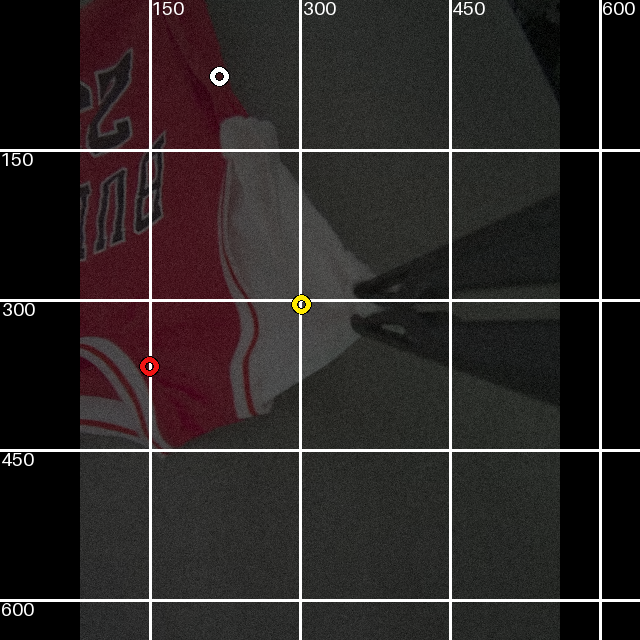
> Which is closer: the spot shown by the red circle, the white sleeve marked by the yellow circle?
The white sleeve marked by the yellow circle
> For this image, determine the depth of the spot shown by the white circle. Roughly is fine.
~22 centimetres
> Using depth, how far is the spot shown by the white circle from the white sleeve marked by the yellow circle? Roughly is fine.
~18 centimetres
